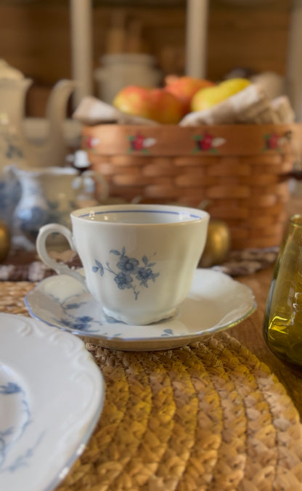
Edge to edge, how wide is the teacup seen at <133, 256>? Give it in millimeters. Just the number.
83
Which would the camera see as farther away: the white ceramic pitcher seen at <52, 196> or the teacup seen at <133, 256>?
white ceramic pitcher
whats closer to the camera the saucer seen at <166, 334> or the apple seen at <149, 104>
saucer
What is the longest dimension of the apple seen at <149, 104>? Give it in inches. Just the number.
2.8
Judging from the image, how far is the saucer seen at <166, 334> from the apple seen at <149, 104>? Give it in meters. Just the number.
0.313
